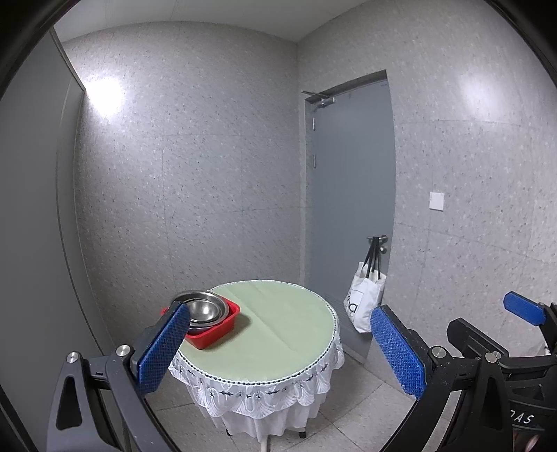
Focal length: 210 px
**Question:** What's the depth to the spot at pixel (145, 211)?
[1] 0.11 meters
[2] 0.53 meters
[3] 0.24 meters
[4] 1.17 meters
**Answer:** 4

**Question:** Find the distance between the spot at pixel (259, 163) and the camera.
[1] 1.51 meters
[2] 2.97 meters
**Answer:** 1

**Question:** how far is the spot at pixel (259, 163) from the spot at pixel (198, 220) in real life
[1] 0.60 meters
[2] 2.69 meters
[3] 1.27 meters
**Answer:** 1

